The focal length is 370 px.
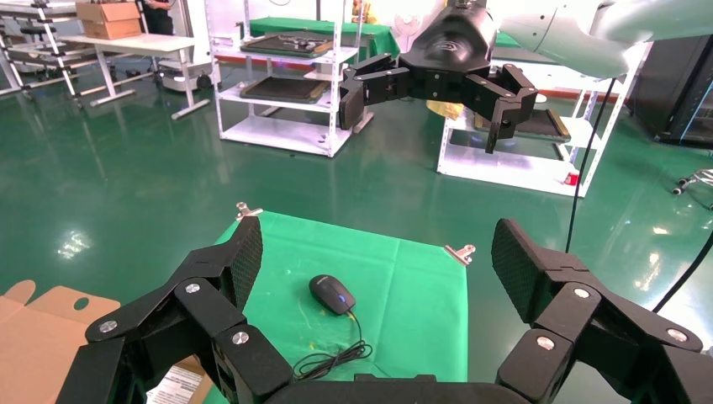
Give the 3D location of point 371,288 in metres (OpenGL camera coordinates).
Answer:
(0.029, -0.171, -0.768)

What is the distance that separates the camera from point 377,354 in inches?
25.16

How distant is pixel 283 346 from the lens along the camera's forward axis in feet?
2.109

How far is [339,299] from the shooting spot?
2.312 feet

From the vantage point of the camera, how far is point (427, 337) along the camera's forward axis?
2.209 ft

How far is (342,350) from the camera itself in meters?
0.639

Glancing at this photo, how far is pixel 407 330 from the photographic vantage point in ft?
2.247

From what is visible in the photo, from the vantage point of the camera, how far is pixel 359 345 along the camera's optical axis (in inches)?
25.39

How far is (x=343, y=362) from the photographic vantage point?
24.37 inches

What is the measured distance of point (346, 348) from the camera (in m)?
0.644
